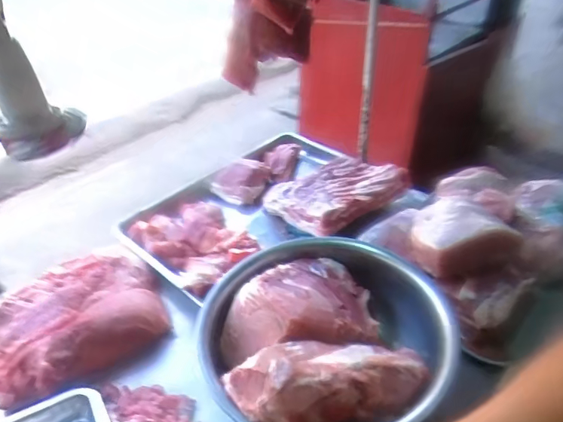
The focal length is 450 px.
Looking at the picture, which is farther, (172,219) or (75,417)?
(172,219)

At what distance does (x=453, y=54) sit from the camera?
1.841 meters

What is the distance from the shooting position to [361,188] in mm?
1014

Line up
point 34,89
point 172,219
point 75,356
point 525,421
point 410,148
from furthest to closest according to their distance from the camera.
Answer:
point 410,148 → point 172,219 → point 75,356 → point 34,89 → point 525,421

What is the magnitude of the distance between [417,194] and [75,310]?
797mm

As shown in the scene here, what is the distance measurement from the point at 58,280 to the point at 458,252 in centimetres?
72.7

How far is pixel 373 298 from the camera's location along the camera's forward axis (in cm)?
78.9

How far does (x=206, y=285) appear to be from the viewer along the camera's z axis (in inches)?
33.22

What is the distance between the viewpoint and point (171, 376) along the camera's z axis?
0.807 metres

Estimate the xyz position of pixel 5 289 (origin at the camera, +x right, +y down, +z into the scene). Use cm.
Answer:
(-120.1, 34.3, 200.4)

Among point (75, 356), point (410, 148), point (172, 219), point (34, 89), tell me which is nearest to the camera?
point (34, 89)

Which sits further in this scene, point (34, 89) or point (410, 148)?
point (410, 148)

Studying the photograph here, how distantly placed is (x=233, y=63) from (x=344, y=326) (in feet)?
1.702

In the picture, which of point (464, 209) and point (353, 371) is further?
point (464, 209)

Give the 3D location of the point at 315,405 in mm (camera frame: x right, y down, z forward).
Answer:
(41, 235, 548)

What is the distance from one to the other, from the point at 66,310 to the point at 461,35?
1788 mm

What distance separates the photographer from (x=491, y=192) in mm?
945

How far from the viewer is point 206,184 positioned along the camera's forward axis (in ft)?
3.682

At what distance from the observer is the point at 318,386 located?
21.60 inches

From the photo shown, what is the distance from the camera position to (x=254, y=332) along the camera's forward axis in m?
0.684

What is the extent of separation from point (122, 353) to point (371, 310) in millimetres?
435

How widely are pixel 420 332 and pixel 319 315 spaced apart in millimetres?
188

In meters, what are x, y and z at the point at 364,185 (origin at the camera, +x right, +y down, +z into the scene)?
(0.187, -0.057, 1.020)
